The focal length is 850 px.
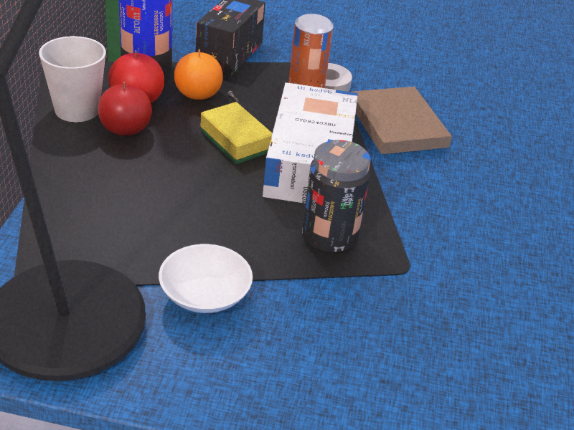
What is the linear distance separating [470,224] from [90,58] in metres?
0.558

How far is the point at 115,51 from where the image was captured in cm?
216.2

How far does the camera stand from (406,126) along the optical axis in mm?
1184

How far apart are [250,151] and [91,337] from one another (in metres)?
0.372

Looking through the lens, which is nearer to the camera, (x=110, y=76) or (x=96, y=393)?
(x=96, y=393)

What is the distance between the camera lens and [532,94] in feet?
4.365

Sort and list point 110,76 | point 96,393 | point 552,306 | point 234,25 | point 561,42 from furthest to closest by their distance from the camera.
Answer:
point 561,42, point 234,25, point 110,76, point 552,306, point 96,393

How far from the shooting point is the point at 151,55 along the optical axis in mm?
1231

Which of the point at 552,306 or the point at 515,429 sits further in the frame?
the point at 552,306

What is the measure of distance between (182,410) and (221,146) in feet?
1.401

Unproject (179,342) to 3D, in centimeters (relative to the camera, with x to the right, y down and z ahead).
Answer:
(-11.1, 13.1, 87.3)

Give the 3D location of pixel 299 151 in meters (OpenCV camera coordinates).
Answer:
(0.015, -0.078, 1.042)

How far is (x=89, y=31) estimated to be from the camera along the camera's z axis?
2.014m

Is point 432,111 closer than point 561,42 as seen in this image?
Yes

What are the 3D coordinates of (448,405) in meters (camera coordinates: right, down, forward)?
(0.160, 0.190, 0.841)

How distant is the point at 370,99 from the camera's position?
1.231 meters

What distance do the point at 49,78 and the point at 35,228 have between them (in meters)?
0.417

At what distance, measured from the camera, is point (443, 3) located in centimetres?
155.8

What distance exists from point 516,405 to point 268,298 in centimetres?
28.2

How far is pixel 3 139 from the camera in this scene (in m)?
1.674

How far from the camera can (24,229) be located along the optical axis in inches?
38.57

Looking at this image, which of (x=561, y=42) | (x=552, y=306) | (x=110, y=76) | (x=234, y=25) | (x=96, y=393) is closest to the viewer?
(x=96, y=393)

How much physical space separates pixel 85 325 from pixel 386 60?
2.393 feet
